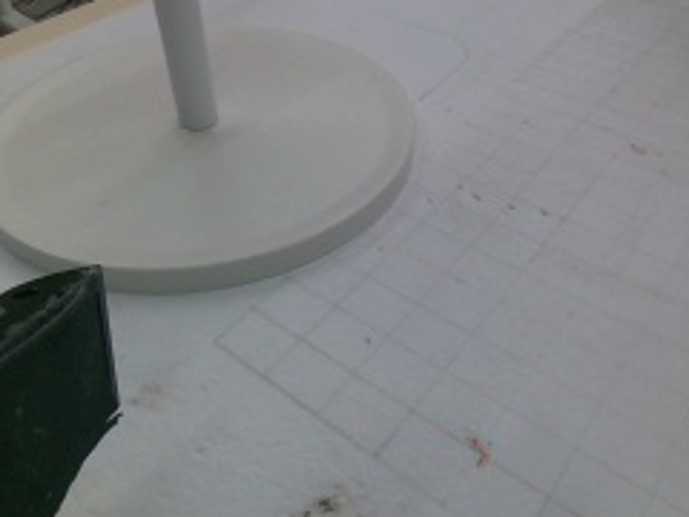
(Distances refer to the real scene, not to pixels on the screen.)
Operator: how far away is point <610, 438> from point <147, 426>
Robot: about 14.7 cm
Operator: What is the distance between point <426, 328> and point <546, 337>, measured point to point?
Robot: about 4.4 cm
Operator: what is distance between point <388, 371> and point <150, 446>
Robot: about 8.1 cm
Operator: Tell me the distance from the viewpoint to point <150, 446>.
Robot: about 19.4 cm
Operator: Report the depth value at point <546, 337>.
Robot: about 22.5 cm
